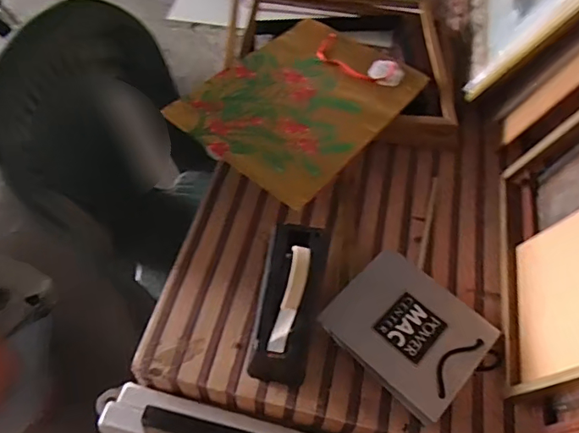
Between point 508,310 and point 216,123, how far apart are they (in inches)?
21.46

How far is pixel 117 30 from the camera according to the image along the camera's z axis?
964 mm

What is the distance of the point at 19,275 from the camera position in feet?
4.222

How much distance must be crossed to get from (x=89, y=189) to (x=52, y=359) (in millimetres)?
566

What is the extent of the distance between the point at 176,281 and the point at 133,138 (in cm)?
47.8

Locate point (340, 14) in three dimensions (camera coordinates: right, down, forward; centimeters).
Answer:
(11.5, -45.3, 114.2)

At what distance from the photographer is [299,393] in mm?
688

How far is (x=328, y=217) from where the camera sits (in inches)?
33.45

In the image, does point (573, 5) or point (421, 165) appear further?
point (421, 165)

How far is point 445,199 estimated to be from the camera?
0.888m

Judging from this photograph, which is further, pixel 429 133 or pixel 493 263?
pixel 429 133

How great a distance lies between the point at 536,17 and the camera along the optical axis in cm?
87.6

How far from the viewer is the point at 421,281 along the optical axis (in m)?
0.768

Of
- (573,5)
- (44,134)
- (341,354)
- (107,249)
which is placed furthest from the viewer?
(107,249)

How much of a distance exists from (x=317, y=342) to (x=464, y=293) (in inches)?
9.70

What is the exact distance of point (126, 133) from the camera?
1100 mm

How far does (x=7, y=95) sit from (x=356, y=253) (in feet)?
1.970

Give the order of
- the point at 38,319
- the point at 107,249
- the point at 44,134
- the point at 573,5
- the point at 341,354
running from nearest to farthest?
the point at 341,354 < the point at 573,5 < the point at 44,134 < the point at 107,249 < the point at 38,319

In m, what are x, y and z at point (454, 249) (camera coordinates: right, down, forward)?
(0.269, 0.054, 0.829)

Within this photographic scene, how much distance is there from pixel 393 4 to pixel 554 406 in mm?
866

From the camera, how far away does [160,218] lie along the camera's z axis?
1207 mm

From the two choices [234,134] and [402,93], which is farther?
[402,93]

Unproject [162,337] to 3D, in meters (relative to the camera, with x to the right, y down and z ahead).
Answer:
(-0.180, 0.172, 0.722)
